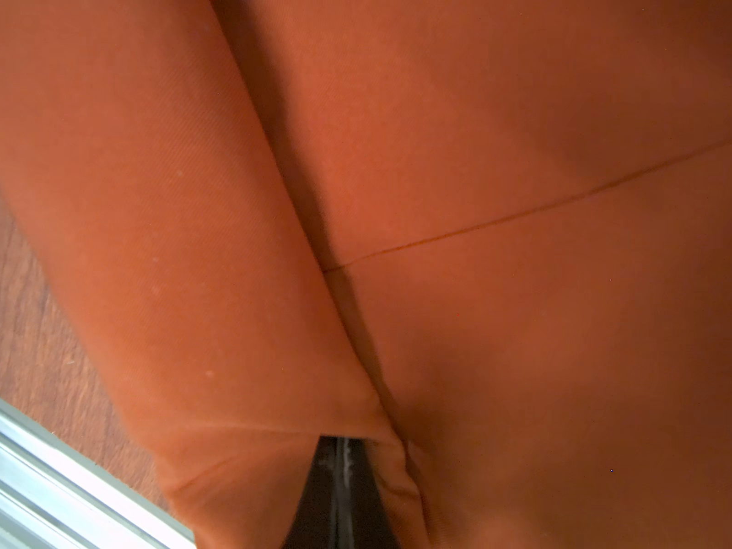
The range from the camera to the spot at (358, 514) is 6.3 cm.
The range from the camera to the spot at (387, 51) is 6.9 cm.
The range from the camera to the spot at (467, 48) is 6.8 cm.
